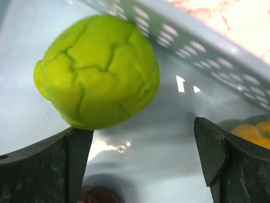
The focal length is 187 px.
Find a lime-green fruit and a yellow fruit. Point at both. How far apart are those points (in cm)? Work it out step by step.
Lime-green fruit: pixel (99, 71), depth ≈ 9.1 cm
Yellow fruit: pixel (267, 135), depth ≈ 14.1 cm
Difference across the image ≈ 12.1 cm
Depth difference = 14.1 - 9.1 = 5.0 cm
Distance = sqrt(difference across the image^2 + depth difference^2) = sqrt(12.1^2 + 5.0^2) = 13.1 cm
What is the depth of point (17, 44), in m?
0.152
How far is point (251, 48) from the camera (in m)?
0.151
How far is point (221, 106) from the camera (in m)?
0.160
